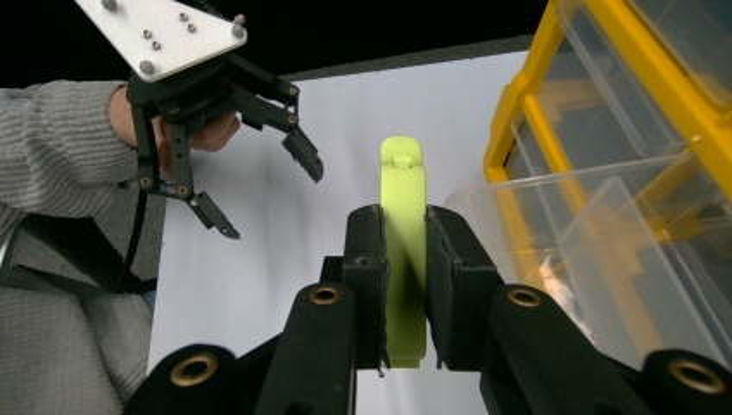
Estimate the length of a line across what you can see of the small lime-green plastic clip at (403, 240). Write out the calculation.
Real size ≈ 6.7 cm
Edge pixels: (403, 137), (403, 367)
Apparent size = 367 − 137 = 230 px
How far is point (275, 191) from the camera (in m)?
0.398
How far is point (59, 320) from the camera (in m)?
0.373
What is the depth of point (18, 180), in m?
0.318
